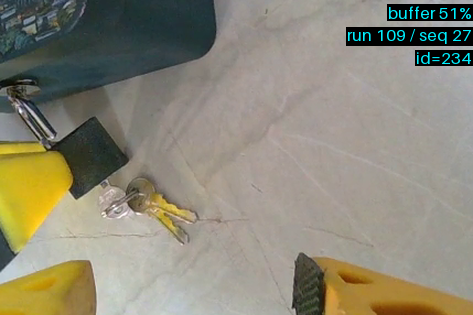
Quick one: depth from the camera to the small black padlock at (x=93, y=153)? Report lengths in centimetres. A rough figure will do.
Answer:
About 21 cm
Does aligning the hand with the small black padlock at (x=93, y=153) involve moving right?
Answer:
No
